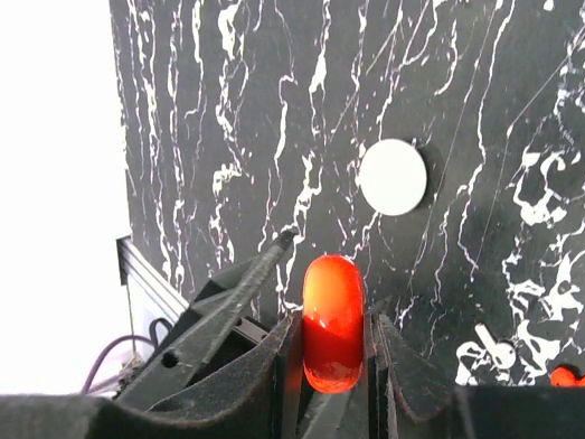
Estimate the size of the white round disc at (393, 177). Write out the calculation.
Real span ~ 5.0 cm
Opposite edges: (376, 143), (410, 211)
Apparent span = sqrt((410 - 376)**2 + (211 - 143)**2) = 76 px
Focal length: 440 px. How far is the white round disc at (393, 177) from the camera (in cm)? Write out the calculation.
Depth = focal length * real span / apparent span = 440 * 5.0 / 76 = 28.9 cm
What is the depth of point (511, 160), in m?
0.248
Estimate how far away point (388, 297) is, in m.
0.343
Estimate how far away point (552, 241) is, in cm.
24.5
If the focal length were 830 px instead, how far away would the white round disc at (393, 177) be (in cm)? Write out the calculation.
Depth = focal length * real span / apparent span = 830 * 5.0 / 76 = 54.6 cm
